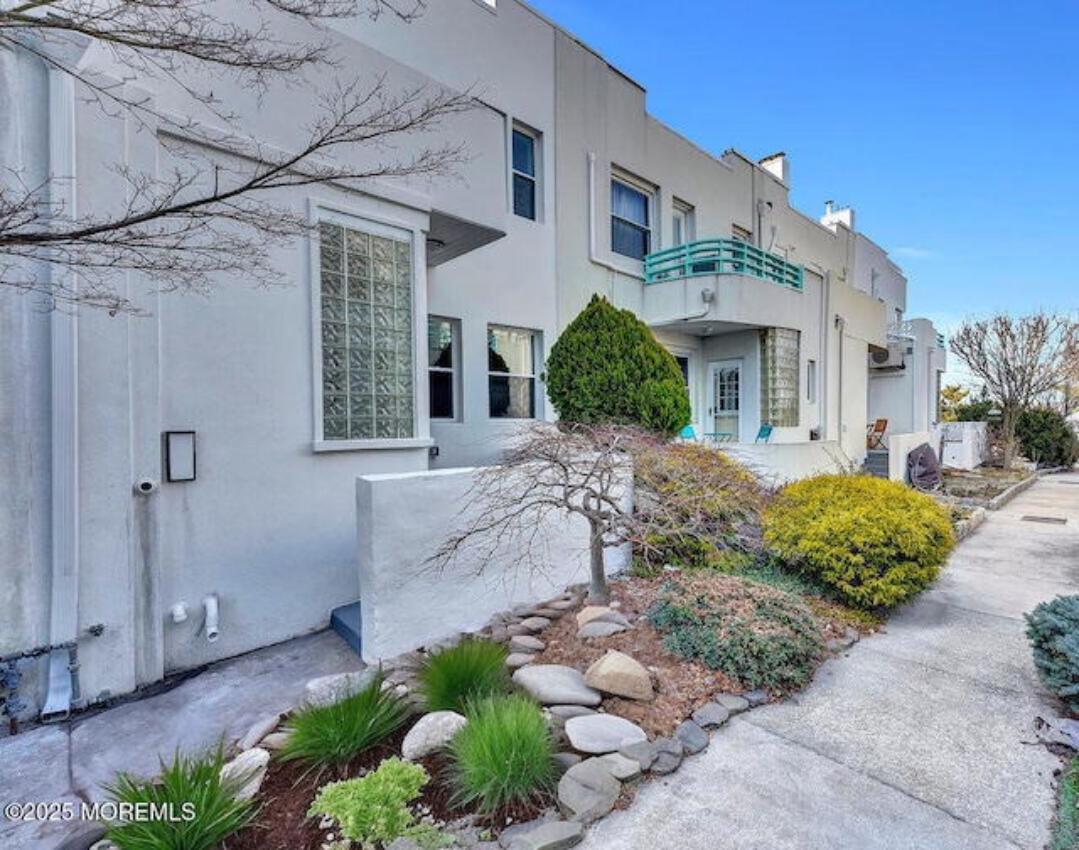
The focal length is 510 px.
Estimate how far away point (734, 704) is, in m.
3.588
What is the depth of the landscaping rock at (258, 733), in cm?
327.7
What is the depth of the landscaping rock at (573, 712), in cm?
339.6
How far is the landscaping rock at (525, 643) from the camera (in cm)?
441.4
